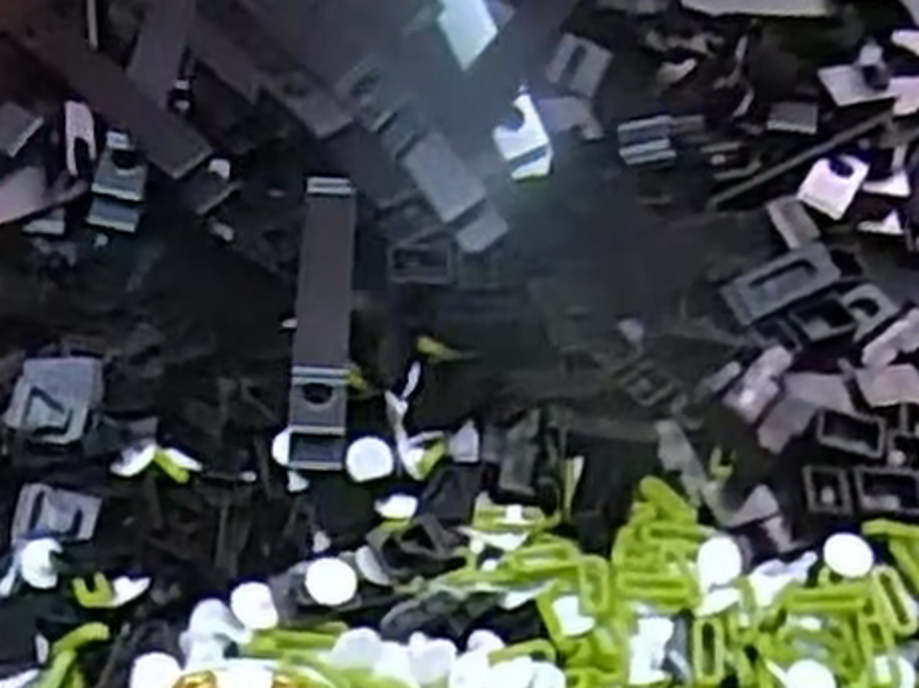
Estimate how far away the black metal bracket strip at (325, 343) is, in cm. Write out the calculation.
Edges: (329, 176), (314, 473)
Real size ≈ 7.8 cm
Size in pixels = √((329 − 314)² + (473 − 176)²) = 297 px
Focal length ≈ 1530 px
Depth = focal length × real size ÷ size in pixels = 1530 × 7.8 ÷ 297 = 40.2 cm
